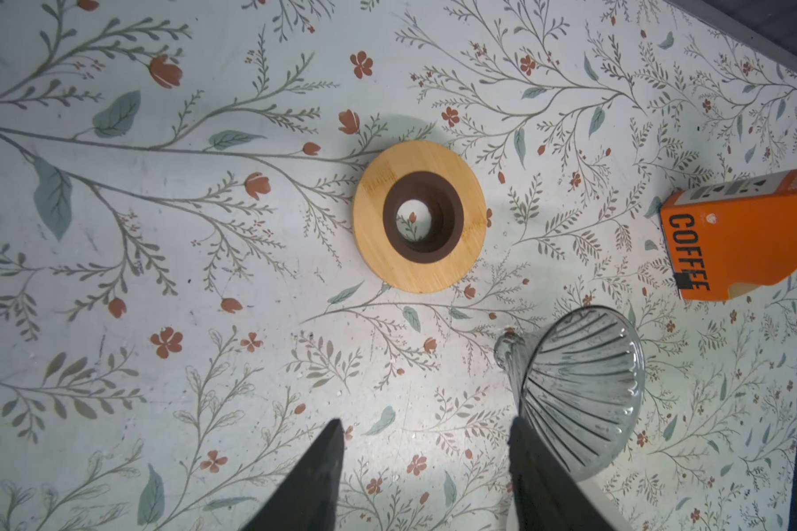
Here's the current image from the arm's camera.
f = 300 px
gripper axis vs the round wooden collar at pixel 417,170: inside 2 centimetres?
no

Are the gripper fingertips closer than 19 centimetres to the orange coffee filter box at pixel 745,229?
no

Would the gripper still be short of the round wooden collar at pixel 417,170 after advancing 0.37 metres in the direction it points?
no

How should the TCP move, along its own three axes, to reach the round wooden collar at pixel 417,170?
0.2 centimetres left, 5.0 centimetres up and 15.0 centimetres forward

